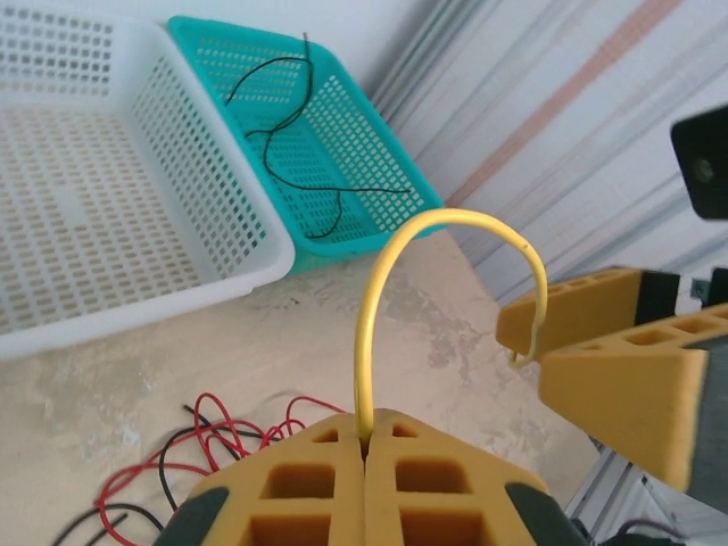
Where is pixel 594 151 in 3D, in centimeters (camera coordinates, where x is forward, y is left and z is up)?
(66.1, -35.3, 17.8)

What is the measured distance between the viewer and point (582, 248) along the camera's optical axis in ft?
2.28

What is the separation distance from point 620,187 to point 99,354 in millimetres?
689

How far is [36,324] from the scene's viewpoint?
1.145 ft

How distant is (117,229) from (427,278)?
16.50 inches

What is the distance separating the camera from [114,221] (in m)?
0.43

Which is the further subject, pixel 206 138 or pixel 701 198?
pixel 206 138

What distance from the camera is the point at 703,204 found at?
16.7cm

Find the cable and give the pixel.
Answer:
(454, 217)

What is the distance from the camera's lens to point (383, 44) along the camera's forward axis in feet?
2.79

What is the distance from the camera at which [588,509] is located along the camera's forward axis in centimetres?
58.3

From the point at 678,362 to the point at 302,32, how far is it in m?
0.77

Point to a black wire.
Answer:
(270,134)

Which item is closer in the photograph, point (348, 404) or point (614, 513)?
point (348, 404)

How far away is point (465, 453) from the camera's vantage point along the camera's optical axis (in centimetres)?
7.2

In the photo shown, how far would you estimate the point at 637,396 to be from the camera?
110mm

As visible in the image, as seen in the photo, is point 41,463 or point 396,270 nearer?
point 41,463

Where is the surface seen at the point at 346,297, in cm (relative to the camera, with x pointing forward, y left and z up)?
(55.9, 1.6, -3.4)

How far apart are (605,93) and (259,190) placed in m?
0.53
